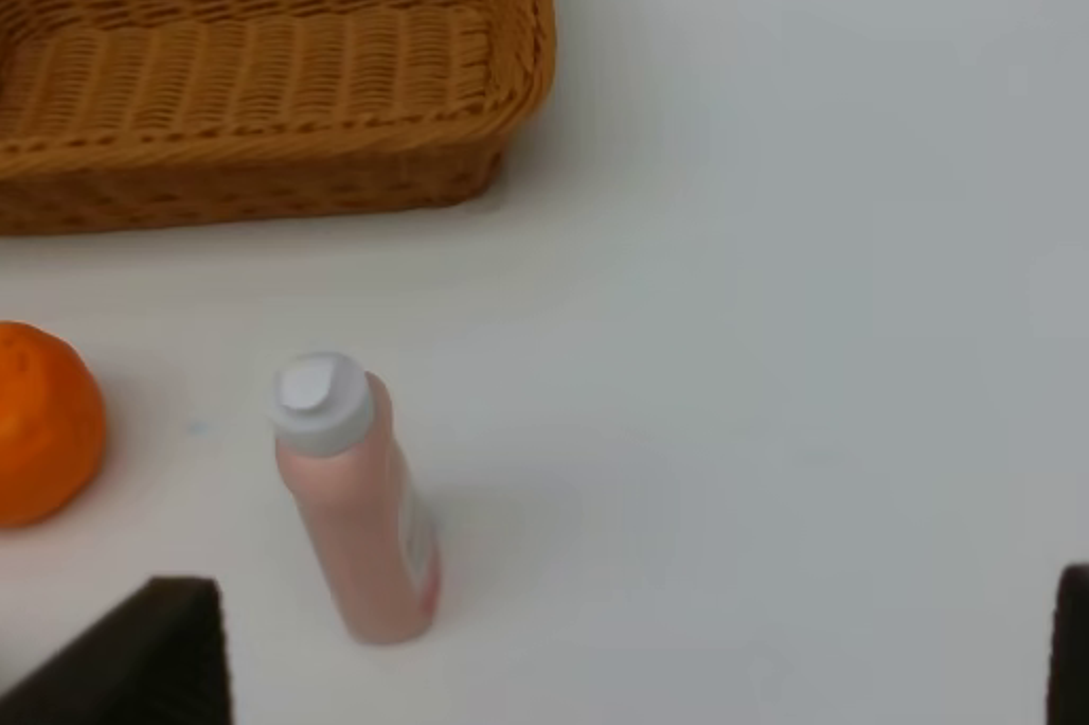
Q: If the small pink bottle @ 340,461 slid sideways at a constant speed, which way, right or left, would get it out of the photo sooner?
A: left
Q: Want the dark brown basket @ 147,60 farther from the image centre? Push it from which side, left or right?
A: right
